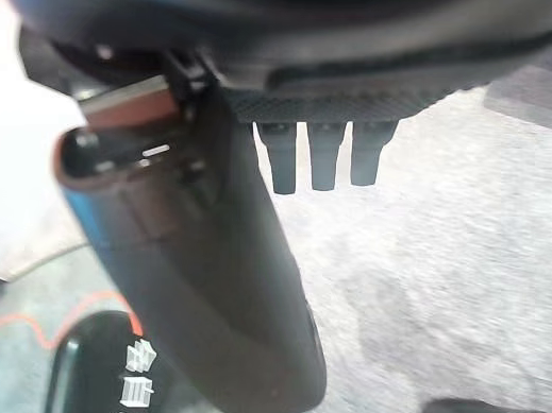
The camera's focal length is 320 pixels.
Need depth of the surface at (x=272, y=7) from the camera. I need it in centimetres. 4.4 centimetres.
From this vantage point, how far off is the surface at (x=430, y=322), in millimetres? 517 millimetres.
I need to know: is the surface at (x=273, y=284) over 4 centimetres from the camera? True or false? True.
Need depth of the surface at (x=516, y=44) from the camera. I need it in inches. 1.9 inches.
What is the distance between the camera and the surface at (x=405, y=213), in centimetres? 60.1 centimetres.
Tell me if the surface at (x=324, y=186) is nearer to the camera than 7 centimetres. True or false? False.
